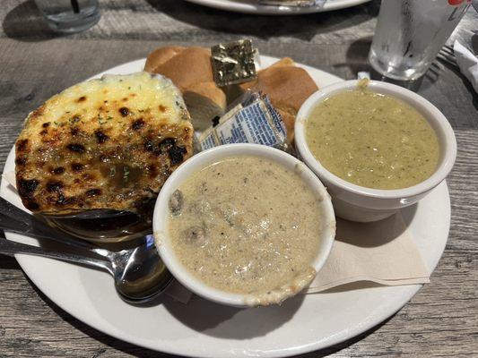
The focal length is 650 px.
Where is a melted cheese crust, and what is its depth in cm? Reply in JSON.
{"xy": [103, 144], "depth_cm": 41.0}
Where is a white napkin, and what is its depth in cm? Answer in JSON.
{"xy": [371, 256], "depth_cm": 40.0}
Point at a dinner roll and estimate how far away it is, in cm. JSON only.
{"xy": [191, 80], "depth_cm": 48.0}
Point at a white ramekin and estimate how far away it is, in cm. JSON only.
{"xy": [199, 166], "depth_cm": 39.5}
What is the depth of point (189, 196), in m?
0.384
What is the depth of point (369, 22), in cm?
63.2
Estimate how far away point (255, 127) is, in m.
0.439
